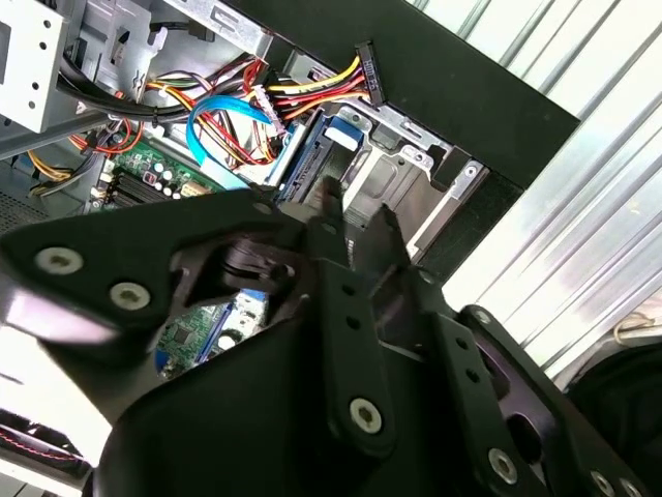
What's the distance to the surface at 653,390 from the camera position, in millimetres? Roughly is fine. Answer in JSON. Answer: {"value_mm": 599}
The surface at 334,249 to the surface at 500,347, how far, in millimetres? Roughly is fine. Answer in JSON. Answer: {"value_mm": 52}
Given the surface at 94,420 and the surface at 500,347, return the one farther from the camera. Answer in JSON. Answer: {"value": "surface at 500,347"}
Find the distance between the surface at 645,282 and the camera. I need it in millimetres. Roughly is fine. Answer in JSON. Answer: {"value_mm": 389}
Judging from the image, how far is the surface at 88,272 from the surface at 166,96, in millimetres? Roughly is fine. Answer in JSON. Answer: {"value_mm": 285}
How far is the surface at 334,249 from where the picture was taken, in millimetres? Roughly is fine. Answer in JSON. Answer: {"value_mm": 110}
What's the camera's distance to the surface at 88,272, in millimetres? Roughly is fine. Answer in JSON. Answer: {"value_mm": 67}
